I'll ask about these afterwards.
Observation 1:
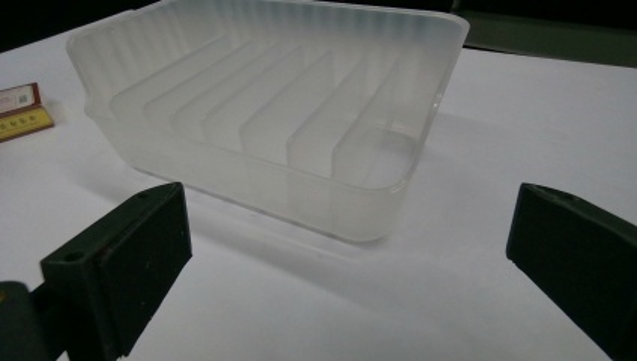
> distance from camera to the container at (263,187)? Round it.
19 centimetres
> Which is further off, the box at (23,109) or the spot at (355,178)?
the box at (23,109)
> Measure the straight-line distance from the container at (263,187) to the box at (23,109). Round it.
25 centimetres
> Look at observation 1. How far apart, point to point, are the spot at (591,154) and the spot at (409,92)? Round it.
15 centimetres
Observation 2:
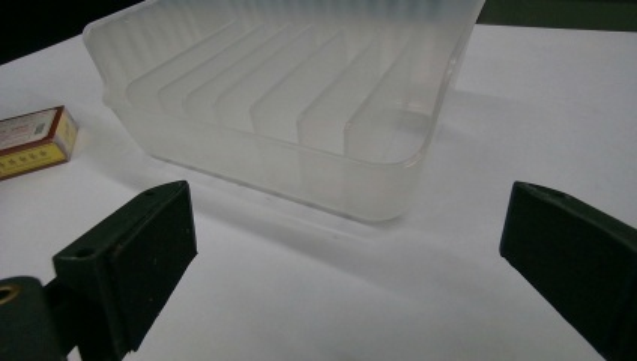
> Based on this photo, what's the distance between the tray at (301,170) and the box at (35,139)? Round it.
22 centimetres
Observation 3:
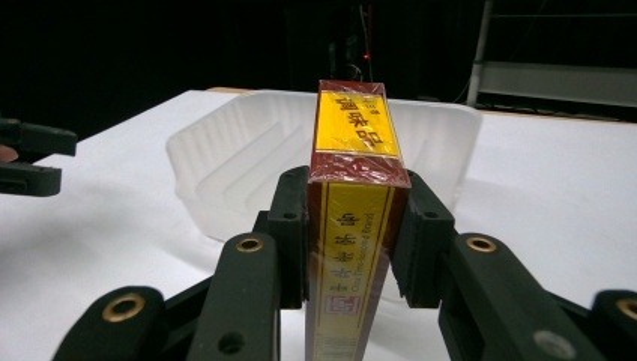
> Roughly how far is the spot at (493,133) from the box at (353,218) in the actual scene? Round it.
39 centimetres
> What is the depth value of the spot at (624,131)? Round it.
38 centimetres
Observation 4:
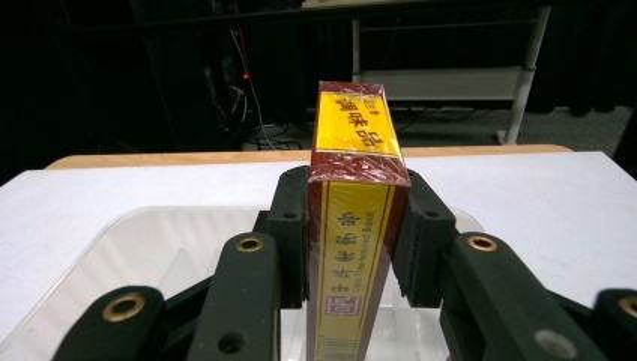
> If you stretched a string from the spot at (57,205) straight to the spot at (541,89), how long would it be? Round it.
232 centimetres
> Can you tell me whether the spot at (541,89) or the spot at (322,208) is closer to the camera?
the spot at (322,208)
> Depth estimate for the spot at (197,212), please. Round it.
22 centimetres
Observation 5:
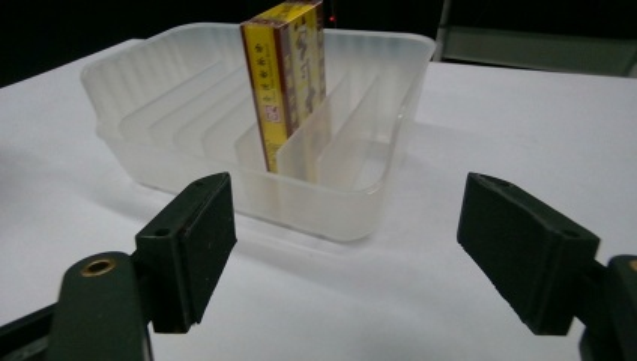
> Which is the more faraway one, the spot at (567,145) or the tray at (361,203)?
the spot at (567,145)
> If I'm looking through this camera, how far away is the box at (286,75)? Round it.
18 centimetres
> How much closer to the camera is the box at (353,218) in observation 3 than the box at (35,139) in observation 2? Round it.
16 centimetres
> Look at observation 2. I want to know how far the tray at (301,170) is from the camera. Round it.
18 centimetres
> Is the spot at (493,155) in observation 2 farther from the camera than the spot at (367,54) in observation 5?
no
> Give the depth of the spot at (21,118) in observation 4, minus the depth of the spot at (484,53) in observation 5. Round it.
-53 centimetres
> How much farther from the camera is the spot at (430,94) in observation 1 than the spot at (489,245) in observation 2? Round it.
7 centimetres
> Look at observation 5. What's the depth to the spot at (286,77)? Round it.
18 centimetres
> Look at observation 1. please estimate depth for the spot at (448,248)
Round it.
19 centimetres
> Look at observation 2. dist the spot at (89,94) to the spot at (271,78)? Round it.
25 centimetres
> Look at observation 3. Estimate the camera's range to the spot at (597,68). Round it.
137 centimetres
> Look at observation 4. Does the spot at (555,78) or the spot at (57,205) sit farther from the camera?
the spot at (555,78)
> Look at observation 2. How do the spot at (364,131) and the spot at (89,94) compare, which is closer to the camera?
the spot at (364,131)
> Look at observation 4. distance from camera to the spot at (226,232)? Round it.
23 centimetres
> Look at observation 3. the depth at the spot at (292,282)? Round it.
8 centimetres
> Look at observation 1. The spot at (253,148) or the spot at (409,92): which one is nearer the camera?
the spot at (253,148)
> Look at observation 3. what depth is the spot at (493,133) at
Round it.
40 centimetres
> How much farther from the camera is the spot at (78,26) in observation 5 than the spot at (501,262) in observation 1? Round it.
84 centimetres
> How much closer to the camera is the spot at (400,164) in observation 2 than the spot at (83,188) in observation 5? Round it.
12 centimetres
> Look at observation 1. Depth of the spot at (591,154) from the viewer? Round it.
25 centimetres
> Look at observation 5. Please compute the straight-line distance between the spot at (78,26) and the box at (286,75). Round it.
119 centimetres
